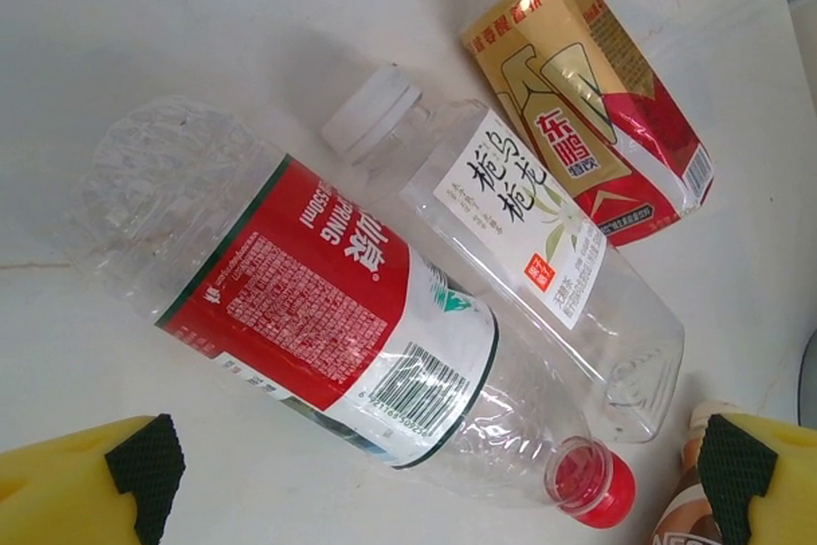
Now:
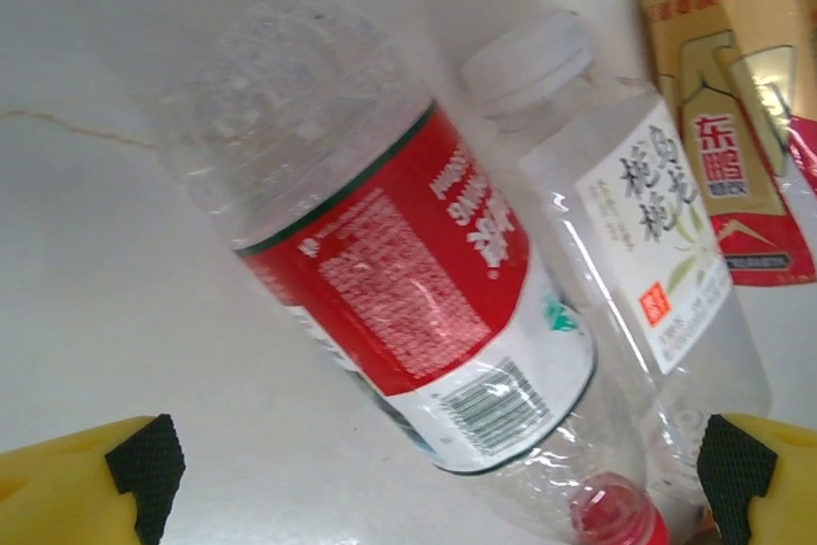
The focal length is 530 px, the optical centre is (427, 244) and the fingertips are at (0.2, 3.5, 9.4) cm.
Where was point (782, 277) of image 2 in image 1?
[653, 224]
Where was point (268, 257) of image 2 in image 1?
[182, 315]
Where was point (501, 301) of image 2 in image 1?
[389, 297]
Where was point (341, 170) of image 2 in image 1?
[219, 226]
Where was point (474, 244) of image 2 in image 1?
[352, 257]
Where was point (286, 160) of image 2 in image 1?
[171, 231]
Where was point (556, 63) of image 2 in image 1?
[388, 105]
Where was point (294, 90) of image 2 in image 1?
[164, 176]
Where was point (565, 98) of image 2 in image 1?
[407, 129]
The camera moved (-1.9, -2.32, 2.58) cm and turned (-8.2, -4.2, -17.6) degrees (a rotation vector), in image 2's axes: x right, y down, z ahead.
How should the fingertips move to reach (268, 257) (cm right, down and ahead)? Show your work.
Same point in image 1: (182, 315)
Lens distortion: small
Corrected for the turn = (182, 315) rotated by (8.2, 4.2, 17.6) degrees = (229, 170)
Disparity in y = 170 - 257 = -87 px
Pixels from centre = 170 - 244 = -74 px
Depth = (focal length · move down - pixels from centre · move ahead) / disparity = (530 · (-2.32) - (-74) · 2.58) / (-87) = (-1229.6 - (-190.92)) / (-87) = -1038.68 / (-87) = 11.9 cm
Right of the camera = (x - centre x) · depth / focal length = (268 - 427) · 11.9 / 530 = -3.6 cm
Down from the camera = (y - centre y) · depth / focal length = (257 - 244) · 11.9 / 530 = 0.3 cm
Offset = (right, down, depth) - fingertips = (-3.6, 0.3, 11.9) - (0.2, 3.5, 9.4) = (-3.8, -3.2, 2.5) cm
Between the fingers? no
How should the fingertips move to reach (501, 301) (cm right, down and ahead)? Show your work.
Same point in image 1: (389, 297)
Lens distortion: small
Corrected for the turn = (389, 297) rotated by (8.2, 4.2, 17.6) degrees = (425, 214)
Disparity in y = 214 - 301 = -87 px
Pixels from centre = 214 - 244 = -30 px
Depth = (focal length · move down - pixels from centre · move ahead) / disparity = (530 · (-2.32) - (-30) · 2.58) / (-87) = (-1229.6 - (-77.4)) / (-87) = -1152.2 / (-87) = 13.2 cm
Right of the camera = (x - centre x) · depth / focal length = (501 - 427) · 13.2 / 530 = 1.8 cm
Down from the camera = (y - centre y) · depth / focal length = (301 - 244) · 13.2 / 530 = 1.4 cm
Offset = (right, down, depth) - fingertips = (1.8, 1.4, 13.2) - (0.2, 3.5, 9.4) = (1.6, -2.1, 3.8) cm
Between the fingers? no
